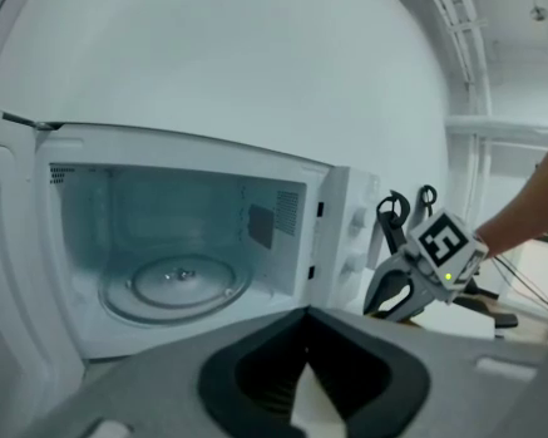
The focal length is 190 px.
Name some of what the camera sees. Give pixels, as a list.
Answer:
- microwave (179, 262)

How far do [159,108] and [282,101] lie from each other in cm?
37.3

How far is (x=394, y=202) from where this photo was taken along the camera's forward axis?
2.978ft

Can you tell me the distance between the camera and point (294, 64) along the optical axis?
0.550 metres

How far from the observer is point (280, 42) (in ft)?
1.650

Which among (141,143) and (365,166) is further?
(365,166)

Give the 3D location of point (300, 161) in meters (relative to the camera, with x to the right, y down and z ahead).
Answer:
(0.036, -0.081, 0.254)

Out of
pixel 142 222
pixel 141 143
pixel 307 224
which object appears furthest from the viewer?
pixel 142 222

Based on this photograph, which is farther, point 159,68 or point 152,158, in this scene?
point 159,68

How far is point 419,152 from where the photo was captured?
1.264 metres

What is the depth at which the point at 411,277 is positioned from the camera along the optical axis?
0.724ft

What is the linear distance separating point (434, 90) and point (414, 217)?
1395 millimetres

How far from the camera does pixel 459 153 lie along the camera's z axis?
6.203 ft

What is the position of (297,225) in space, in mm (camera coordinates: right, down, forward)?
(38, 10, 301)

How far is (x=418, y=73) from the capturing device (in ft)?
3.502

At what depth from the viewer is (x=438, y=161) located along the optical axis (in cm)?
164.1

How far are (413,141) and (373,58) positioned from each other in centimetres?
72.5

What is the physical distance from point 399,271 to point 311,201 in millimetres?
174
